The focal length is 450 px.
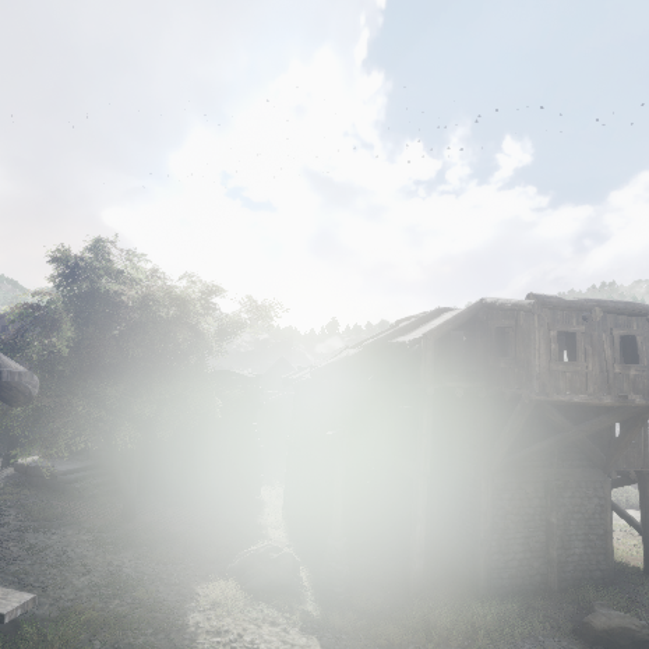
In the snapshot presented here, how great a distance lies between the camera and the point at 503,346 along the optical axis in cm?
1513

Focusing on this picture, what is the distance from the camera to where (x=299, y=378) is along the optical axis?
18.3 metres

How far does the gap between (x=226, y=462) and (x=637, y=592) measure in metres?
17.3

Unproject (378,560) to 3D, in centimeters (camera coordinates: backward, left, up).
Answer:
(-1627, -201, -884)

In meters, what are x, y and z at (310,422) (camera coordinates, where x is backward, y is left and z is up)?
(-18.28, 0.60, -4.13)

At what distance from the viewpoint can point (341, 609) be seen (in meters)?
12.8

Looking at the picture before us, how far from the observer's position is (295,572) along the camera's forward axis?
13.7 m

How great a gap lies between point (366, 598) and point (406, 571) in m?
2.53

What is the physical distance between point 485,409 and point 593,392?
10.5 ft

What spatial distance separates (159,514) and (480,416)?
14.3 metres

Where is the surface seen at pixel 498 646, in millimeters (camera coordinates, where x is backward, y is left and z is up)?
(-11416, -4542, -8467)

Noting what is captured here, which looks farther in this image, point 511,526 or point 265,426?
point 265,426

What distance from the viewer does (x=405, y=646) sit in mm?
11249

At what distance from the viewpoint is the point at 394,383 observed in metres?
16.0

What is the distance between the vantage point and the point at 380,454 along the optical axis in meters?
16.7

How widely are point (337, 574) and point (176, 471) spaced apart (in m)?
12.7

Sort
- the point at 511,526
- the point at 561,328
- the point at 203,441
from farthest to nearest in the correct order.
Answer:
the point at 203,441 > the point at 511,526 > the point at 561,328

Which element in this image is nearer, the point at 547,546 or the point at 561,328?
the point at 561,328

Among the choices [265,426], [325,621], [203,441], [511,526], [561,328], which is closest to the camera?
[325,621]

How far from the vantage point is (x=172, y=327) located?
50.1 feet

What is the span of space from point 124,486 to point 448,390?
44.4 feet

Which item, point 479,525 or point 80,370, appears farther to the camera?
point 80,370

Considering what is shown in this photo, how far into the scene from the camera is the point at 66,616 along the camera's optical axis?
10523mm
